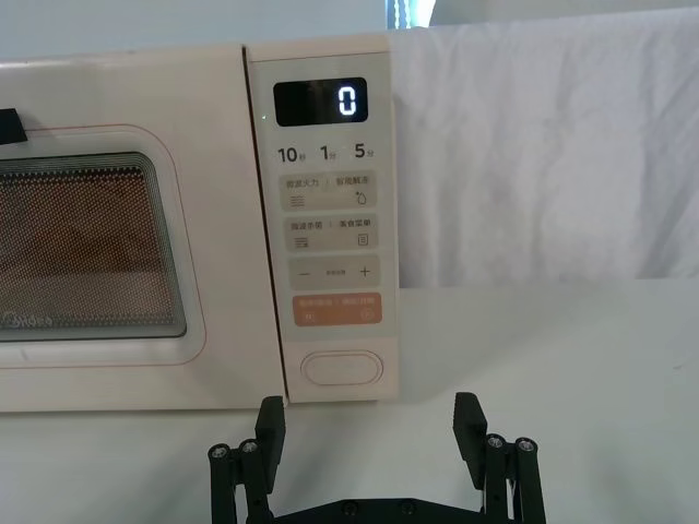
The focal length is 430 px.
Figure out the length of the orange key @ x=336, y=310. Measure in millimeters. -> 58 mm
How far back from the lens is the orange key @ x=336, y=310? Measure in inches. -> 11.3 in
